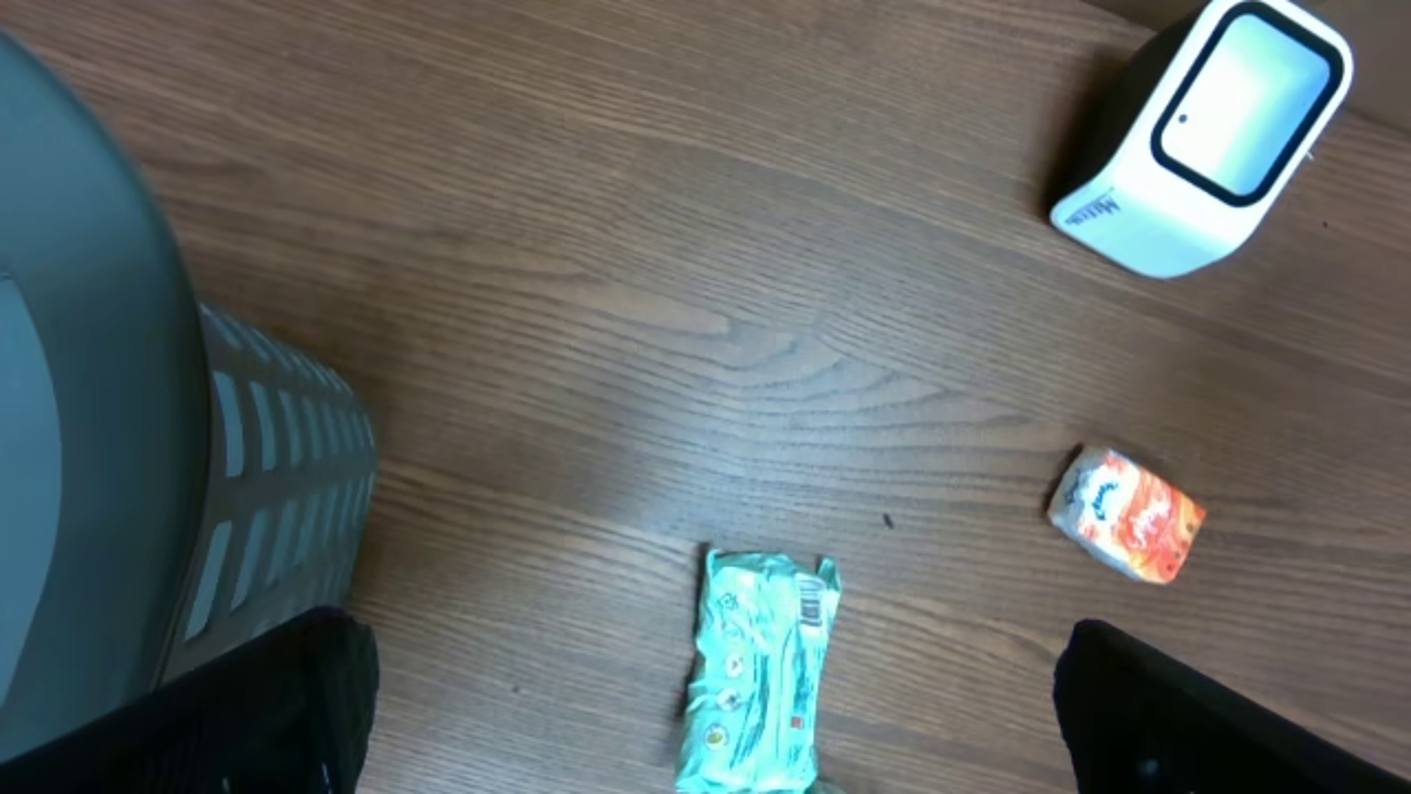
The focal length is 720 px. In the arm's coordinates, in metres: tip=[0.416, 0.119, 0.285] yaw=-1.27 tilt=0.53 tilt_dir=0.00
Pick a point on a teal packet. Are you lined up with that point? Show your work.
Teal packet: pixel (766, 603)
Going straight down, the gripper lands at: (614, 488)
Error right in the picture ~ 0.077 m
Error up in the picture ~ -0.058 m
Picture right, in the arm's axes = (cos(yaw), sin(yaw)) = (cos(-1.27), sin(-1.27)) = (0.296, -0.955)
Picture up, in the arm's axes = (-sin(yaw), cos(yaw)) = (0.955, 0.296)
Move = error right * picture right + error up * picture up = 0.077 * (0.296, -0.955) + (-0.058) * (0.955, 0.296) = (-0.033, -0.091) m
Target = tip + move = (0.416, 0.119) + (-0.033, -0.091) = (0.383, 0.028) m
Distance to move = sqrt((-0.033)**2 + (-0.091)**2) = 0.097 m
Lined up (within 0.02 m)? 0.097 >= 0.02, so no
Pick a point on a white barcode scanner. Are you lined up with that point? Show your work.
White barcode scanner: pixel (1231, 87)
Going straight down, the gripper lands at: (614, 488)
Error right in the picture ~ 0.301 m
Error up in the picture ~ 0.205 m
Picture right, in the arm's axes = (cos(yaw), sin(yaw)) = (cos(-1.27), sin(-1.27)) = (0.296, -0.955)
Picture up, in the arm's axes = (-sin(yaw), cos(yaw)) = (0.955, 0.296)
Move = error right * picture right + error up * picture up = 0.301 * (0.296, -0.955) + 0.205 * (0.955, 0.296) = (0.285, -0.227) m
Target = tip + move = (0.416, 0.119) + (0.285, -0.227) = (0.701, -0.108) m
Distance to move = sqrt(0.285**2 + (-0.227)**2) = 0.364 m
Lined up (within 0.02 m)? 0.364 >= 0.02, so no
